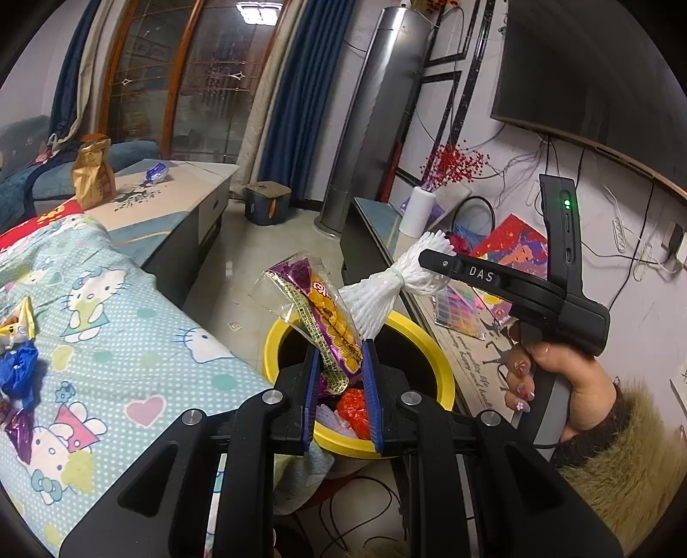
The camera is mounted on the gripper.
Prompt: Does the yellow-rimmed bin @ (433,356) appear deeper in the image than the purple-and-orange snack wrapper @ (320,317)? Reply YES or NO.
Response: YES

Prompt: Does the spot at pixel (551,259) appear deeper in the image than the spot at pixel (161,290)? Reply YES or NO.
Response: NO

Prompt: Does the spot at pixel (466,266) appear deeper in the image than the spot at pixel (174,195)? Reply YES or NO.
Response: NO

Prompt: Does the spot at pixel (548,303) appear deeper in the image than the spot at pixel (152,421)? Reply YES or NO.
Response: NO

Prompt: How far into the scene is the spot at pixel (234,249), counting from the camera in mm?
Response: 1408 millimetres

